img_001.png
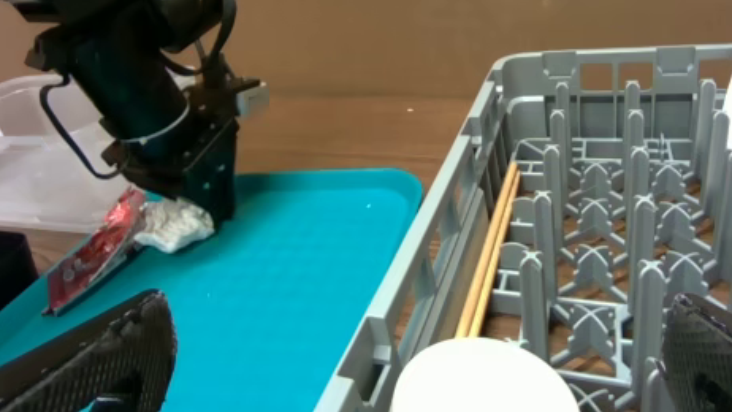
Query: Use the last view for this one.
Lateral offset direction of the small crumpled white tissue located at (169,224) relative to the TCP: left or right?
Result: left
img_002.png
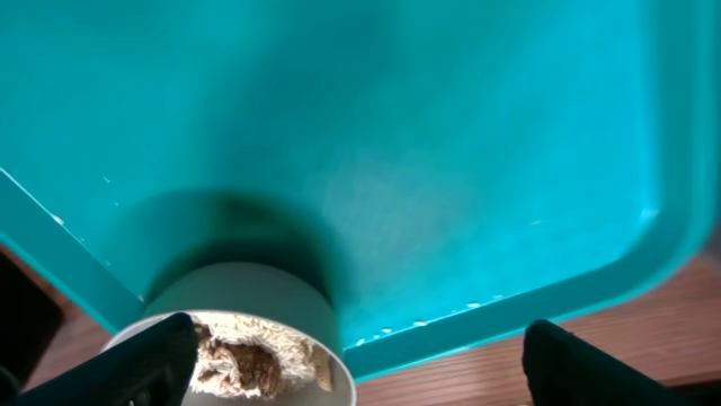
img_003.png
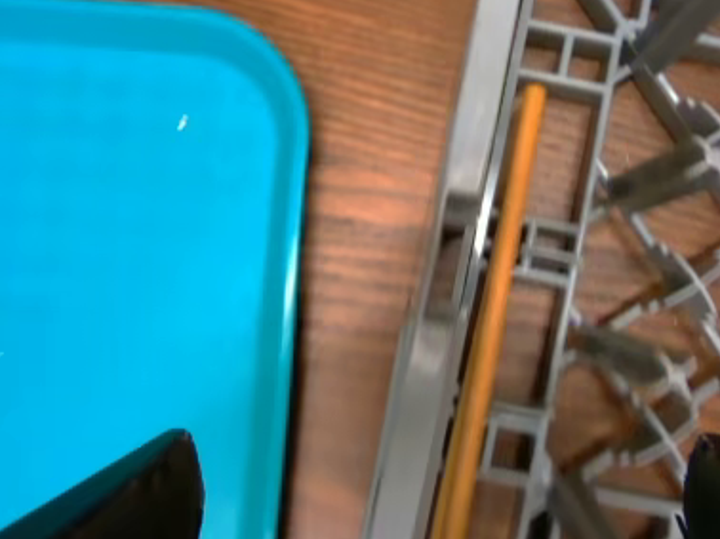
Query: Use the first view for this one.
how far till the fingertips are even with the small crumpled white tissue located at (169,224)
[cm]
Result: 30.0 centimeters
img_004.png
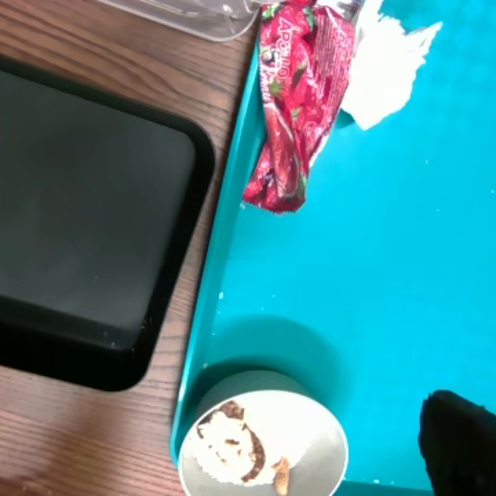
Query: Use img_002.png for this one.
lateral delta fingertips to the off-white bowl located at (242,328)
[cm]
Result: left: 6.4 centimeters
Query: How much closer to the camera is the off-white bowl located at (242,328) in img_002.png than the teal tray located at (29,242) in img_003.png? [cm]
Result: 4.1 centimeters
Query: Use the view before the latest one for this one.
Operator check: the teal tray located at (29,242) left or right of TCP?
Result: left
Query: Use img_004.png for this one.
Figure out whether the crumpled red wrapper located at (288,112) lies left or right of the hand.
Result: right
